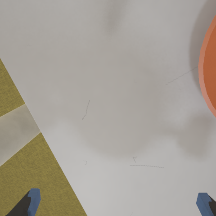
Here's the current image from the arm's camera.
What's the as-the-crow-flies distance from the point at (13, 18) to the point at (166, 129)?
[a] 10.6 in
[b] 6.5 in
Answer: [b] 6.5 in
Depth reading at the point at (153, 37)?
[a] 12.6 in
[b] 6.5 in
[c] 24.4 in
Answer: [b] 6.5 in
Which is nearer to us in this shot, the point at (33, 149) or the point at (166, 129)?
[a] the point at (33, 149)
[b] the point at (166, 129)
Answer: [b] the point at (166, 129)
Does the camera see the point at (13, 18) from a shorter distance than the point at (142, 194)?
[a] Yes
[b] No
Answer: [a] Yes
